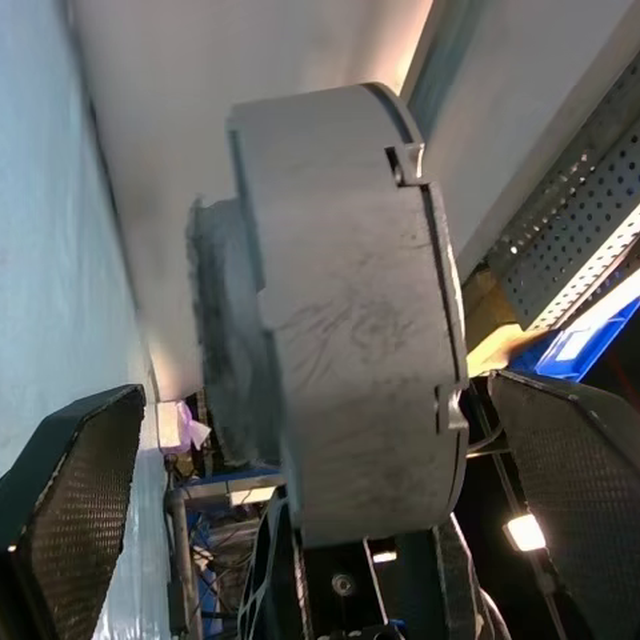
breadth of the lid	32 mm
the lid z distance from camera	85 mm
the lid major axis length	88 mm
